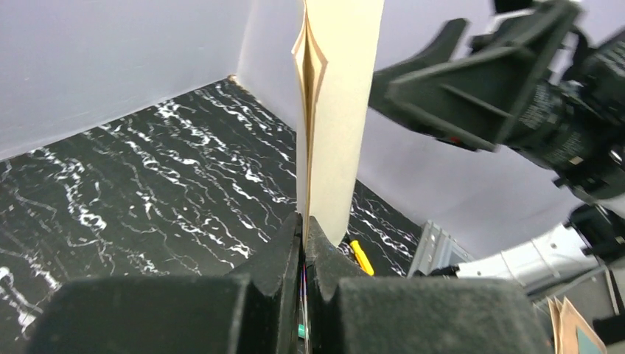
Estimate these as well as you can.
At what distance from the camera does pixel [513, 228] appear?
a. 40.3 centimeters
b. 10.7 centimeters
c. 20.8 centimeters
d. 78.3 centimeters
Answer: d
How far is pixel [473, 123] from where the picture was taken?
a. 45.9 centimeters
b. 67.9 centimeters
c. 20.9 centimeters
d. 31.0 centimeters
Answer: c
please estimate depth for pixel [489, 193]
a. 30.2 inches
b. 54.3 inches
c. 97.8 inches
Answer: a
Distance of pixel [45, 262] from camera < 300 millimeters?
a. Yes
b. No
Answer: b
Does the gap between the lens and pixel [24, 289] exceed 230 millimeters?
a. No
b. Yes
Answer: b
